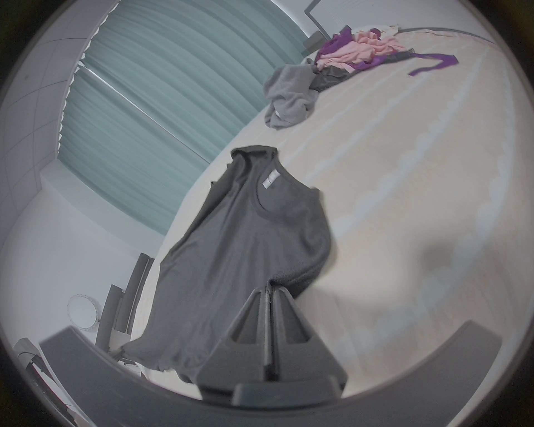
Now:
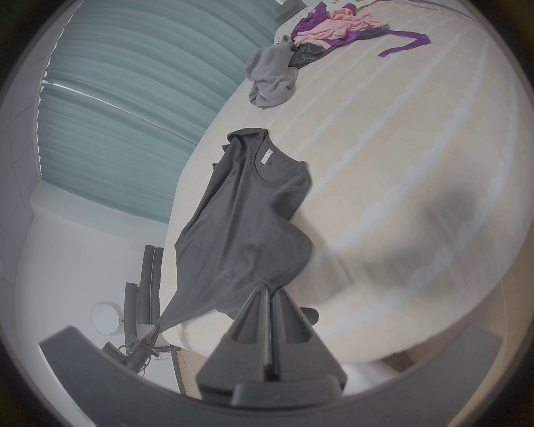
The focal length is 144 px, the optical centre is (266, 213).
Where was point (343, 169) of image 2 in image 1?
[380, 203]
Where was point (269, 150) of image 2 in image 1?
[275, 172]
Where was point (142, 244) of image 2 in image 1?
[137, 251]
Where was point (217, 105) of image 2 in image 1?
[235, 129]
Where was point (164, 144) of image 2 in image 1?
[179, 157]
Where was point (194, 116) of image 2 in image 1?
[212, 136]
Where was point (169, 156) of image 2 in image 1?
[181, 170]
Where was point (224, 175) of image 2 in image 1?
[220, 196]
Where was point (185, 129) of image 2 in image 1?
[201, 146]
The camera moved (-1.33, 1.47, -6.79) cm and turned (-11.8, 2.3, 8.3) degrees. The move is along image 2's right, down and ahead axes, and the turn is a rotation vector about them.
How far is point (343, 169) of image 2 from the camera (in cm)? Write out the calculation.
In image 1: (380, 203)
Lens distortion: too large to triangulate
Depth by eye ≈ 15.9 cm
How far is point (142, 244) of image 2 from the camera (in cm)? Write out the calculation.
In image 1: (137, 251)
Lens distortion: too large to triangulate
Depth by eye ≈ 183.6 cm
